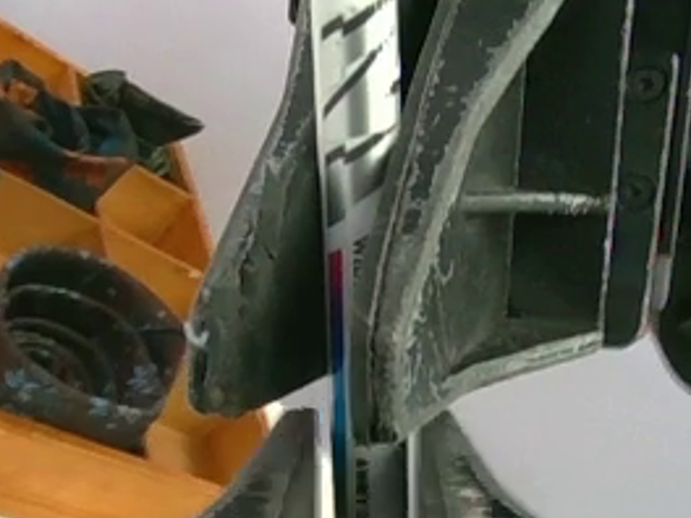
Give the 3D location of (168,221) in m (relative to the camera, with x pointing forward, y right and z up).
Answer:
(0.649, -0.111, 0.023)

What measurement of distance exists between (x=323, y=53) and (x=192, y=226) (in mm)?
534

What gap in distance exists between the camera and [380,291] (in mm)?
111

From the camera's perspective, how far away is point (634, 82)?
6.76 inches

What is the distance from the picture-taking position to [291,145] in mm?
123

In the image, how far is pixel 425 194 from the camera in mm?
116

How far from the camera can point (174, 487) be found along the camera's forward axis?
43.7cm

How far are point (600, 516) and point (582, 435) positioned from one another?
0.057 metres

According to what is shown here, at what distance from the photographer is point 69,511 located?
1.400 ft

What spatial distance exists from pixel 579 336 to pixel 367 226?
5.9cm

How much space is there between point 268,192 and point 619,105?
0.071m

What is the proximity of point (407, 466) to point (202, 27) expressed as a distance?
2.065 feet

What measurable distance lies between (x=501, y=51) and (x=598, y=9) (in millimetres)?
40

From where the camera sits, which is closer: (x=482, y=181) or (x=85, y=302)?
(x=482, y=181)

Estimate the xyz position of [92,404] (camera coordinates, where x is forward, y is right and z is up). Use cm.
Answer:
(40.2, -9.9, -5.7)

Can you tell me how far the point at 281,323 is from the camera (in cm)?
11.8

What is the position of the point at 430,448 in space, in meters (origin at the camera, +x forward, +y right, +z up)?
(0.123, 0.010, -0.023)

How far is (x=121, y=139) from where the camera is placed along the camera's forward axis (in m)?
0.582

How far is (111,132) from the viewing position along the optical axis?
0.587m
